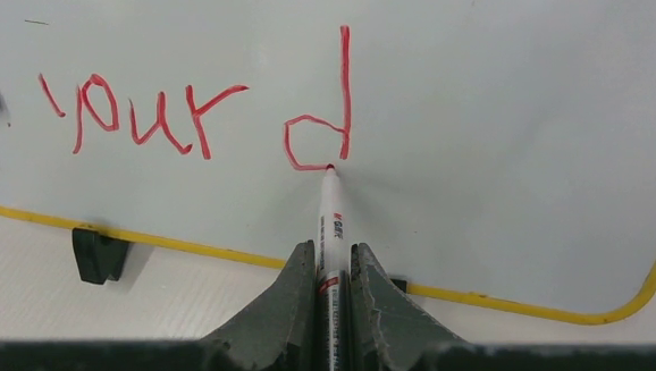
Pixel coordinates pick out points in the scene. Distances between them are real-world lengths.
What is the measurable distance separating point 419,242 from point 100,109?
15.5 cm

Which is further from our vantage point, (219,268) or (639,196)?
(219,268)

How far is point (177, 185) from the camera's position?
0.765 feet

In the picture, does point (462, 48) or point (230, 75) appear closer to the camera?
point (462, 48)

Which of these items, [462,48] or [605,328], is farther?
[605,328]

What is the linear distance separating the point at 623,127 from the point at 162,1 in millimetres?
180

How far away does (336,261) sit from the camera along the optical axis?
13.6 cm

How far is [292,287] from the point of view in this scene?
10.5 centimetres

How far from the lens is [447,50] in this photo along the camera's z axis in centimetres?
17.8

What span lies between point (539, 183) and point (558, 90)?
0.038 m

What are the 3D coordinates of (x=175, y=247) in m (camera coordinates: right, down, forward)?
(-0.078, 0.032, 0.252)

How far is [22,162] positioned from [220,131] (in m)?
0.112

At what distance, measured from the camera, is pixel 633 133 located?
0.176 m

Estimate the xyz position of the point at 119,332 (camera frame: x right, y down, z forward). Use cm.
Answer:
(-11.0, 7.8, 26.0)

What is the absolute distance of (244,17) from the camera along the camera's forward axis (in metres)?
0.189

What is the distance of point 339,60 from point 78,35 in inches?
4.40

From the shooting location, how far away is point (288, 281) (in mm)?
109

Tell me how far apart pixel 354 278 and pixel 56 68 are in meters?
0.176

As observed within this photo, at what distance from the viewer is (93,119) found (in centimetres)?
22.7

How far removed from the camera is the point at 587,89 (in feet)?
0.566

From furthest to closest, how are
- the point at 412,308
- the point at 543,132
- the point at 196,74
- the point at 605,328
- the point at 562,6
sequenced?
1. the point at 605,328
2. the point at 196,74
3. the point at 543,132
4. the point at 562,6
5. the point at 412,308

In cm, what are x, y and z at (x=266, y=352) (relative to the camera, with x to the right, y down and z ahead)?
(-0.9, 2.4, 7.1)

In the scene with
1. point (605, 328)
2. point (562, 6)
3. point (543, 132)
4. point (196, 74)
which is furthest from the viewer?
point (605, 328)
